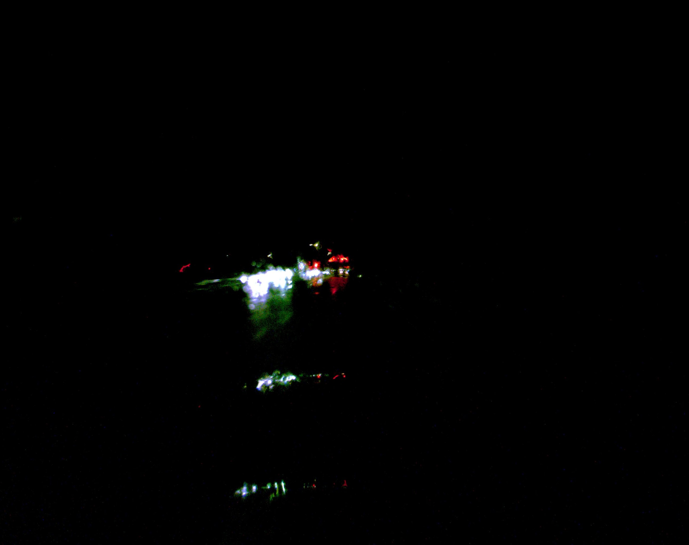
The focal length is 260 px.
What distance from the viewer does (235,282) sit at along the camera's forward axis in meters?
36.9

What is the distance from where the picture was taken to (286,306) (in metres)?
11.4

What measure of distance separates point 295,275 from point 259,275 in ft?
60.5

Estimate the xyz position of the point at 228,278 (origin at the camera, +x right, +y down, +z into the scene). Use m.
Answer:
(-20.23, 1.18, 43.14)

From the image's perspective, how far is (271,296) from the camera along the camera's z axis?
1570cm

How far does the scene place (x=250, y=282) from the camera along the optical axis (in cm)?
3698

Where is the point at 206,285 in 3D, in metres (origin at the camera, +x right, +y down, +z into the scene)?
(-16.09, 1.62, 28.99)

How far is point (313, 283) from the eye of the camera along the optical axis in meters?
56.3

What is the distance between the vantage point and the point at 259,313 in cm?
949

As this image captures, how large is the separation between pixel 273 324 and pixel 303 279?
49.1 m

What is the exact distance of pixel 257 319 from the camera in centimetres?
820

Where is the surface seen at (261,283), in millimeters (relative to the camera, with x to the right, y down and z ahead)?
(-12727, 1802, 37413)

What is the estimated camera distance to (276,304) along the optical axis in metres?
12.0

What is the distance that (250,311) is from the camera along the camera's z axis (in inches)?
393
